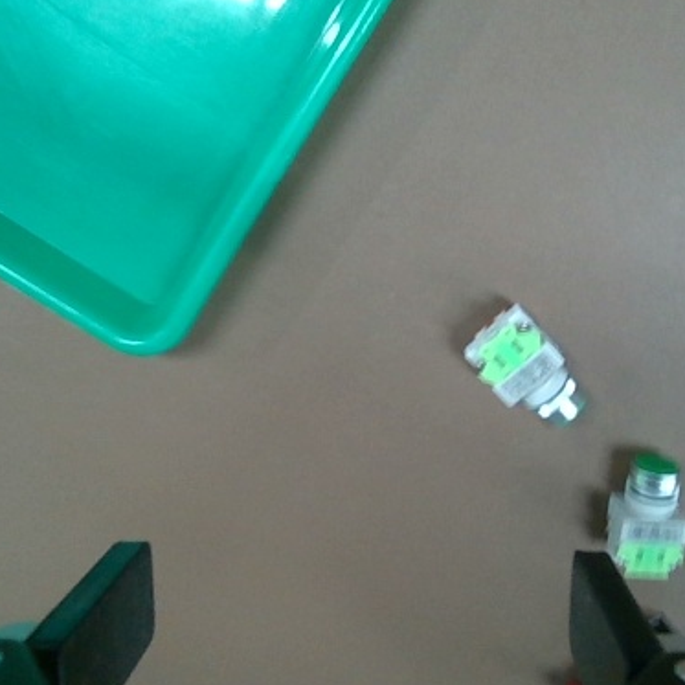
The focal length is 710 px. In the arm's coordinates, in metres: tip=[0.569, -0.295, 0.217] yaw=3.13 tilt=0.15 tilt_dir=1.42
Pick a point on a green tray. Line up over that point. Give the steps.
Green tray: at (78, 70)
Going straight down, the gripper lands at: (397, 339)
Offset right in the image ≈ -0.156 m
Offset up in the image ≈ 0.141 m
Image right, in the arm's axes = (cos(yaw), sin(yaw)) = (cos(3.13), sin(3.13)) = (-1.000, 0.012)
Image up, in the arm's axes = (-sin(yaw), cos(yaw)) = (-0.012, -1.000)
Move = offset right × image right + offset up × image up = -0.156 × (-1.000, 0.012) + 0.141 × (-0.012, -1.000) = (0.154, -0.143) m
New position = tip + move = (0.569, -0.295) + (0.154, -0.143) = (0.723, -0.438) m
Distance to move = √(0.154² + (-0.143)²) = 0.210 m
Lined up already (within 0.02 m)? 0.210 ≥ 0.02, so no
